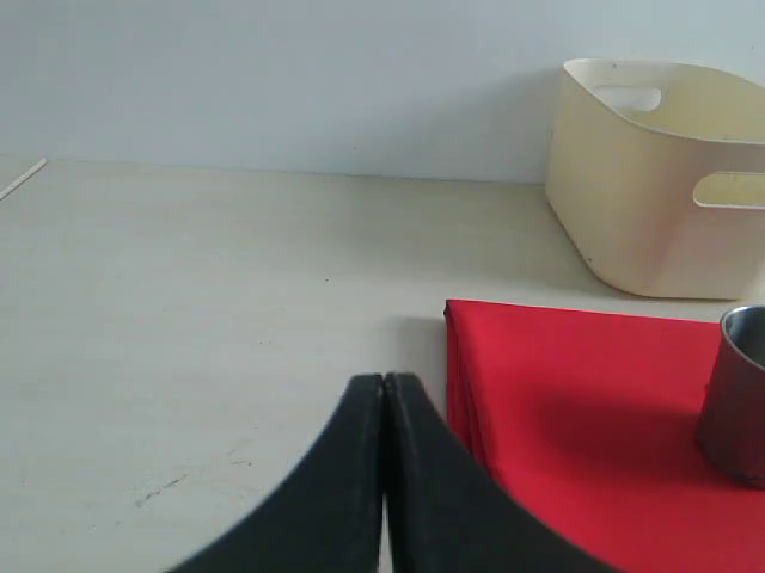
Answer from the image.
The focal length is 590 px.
Operator: Measuring the cup's sideways offset from the gripper along the camera's left-to-right axis, is it positive or negative?
Robot: positive
Operator: If the camera were level and pointing due north, would the cup be toward the east or west?
Robot: east
